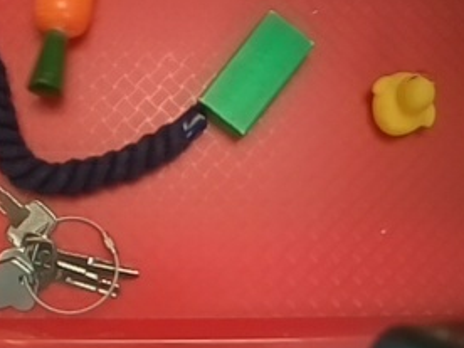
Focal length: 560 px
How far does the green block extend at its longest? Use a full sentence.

The actual length of the green block is close to 6.2 cm.

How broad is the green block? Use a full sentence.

The estimated width of the green block is 3.0 cm.

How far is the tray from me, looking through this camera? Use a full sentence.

The camera is separated from the tray by 27.3 cm.

